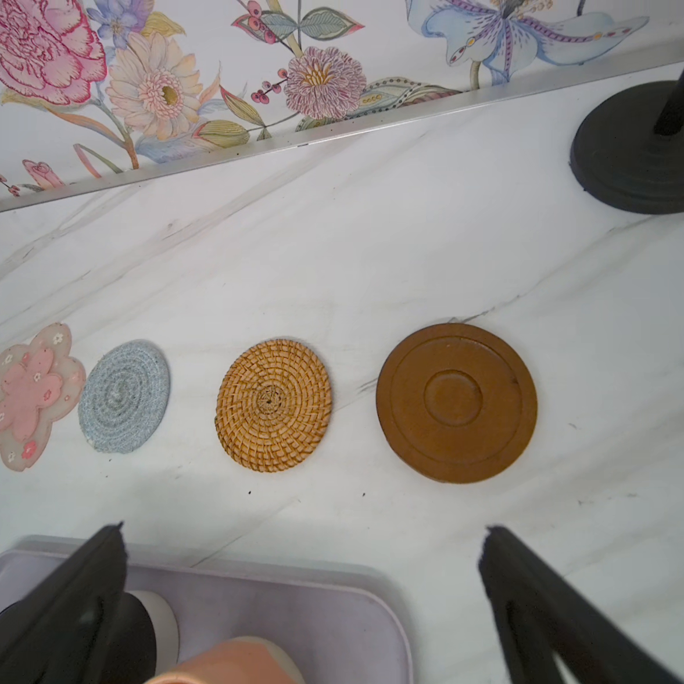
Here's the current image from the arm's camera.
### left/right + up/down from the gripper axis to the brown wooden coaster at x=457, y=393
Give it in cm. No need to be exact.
right 11, then down 8

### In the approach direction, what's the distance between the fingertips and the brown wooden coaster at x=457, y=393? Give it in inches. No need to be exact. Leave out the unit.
7

